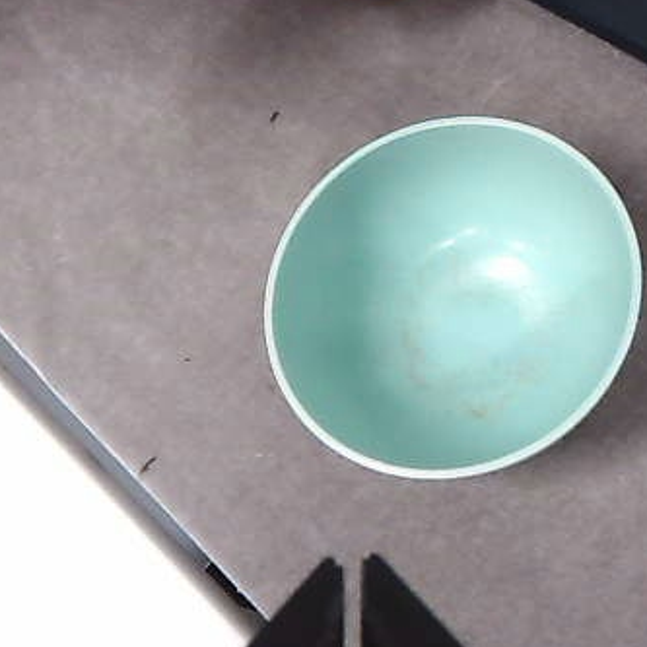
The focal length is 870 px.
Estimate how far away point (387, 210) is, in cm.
31.6
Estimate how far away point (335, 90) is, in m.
0.374
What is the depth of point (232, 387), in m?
0.354
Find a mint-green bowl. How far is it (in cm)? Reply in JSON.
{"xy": [455, 282], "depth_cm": 33.0}
